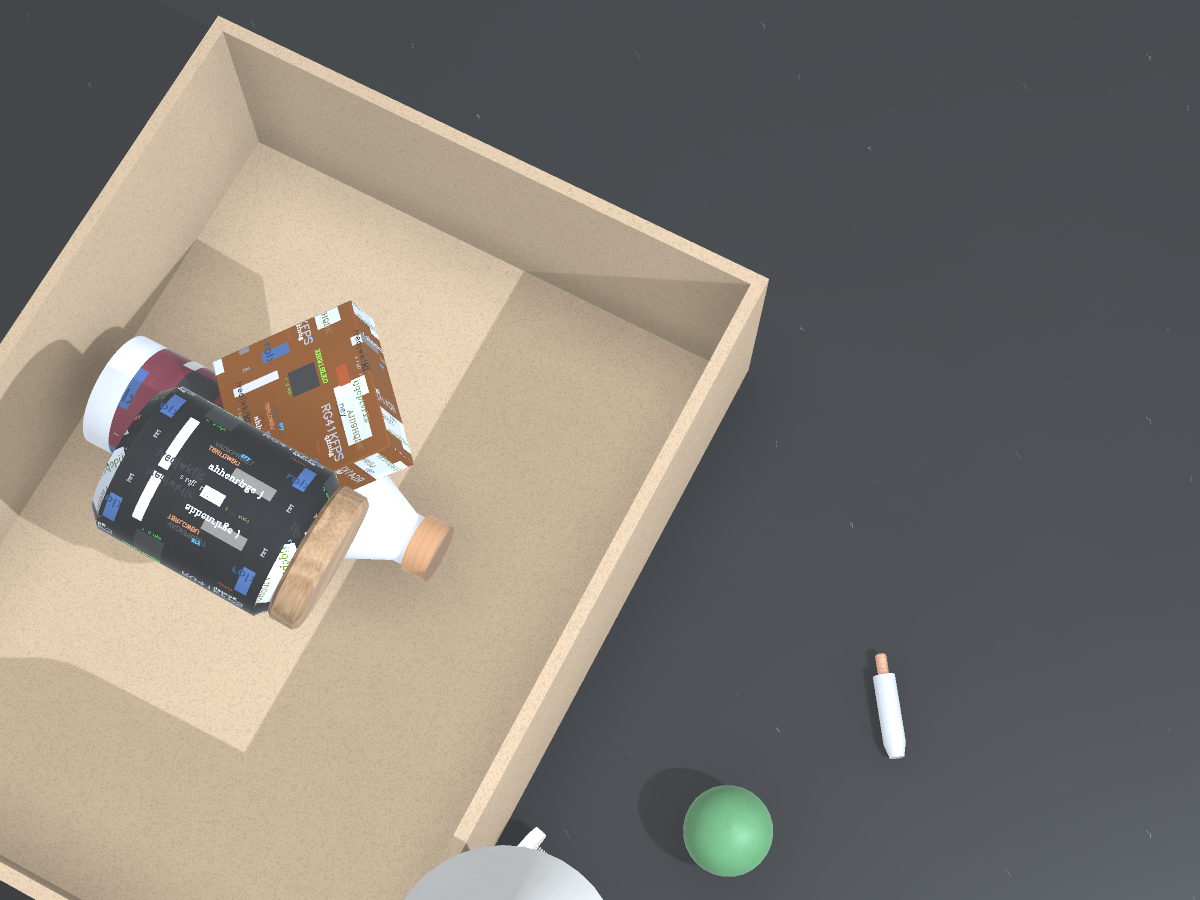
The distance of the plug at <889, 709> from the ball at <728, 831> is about 0.109 m.
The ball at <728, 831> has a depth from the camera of 0.936 m.
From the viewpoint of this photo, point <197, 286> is 1.063 m away.
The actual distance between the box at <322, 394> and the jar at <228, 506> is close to 0.099 m.
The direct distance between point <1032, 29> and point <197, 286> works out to 0.482 m.
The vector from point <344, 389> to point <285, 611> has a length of 0.118 m.
